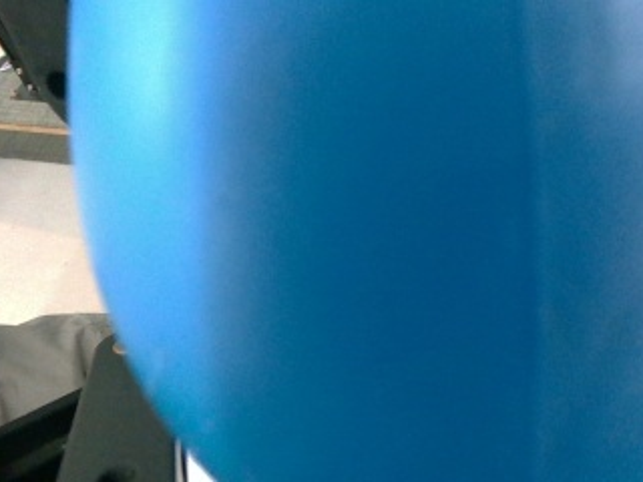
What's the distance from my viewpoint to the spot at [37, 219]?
Approx. 114.6 cm
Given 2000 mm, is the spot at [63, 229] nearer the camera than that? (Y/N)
Y
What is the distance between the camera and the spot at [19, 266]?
Approx. 107.2 cm
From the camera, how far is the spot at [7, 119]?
Approx. 131.2 cm
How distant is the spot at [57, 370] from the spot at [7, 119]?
Approx. 129.0 cm
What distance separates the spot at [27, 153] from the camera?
Approx. 127.2 cm
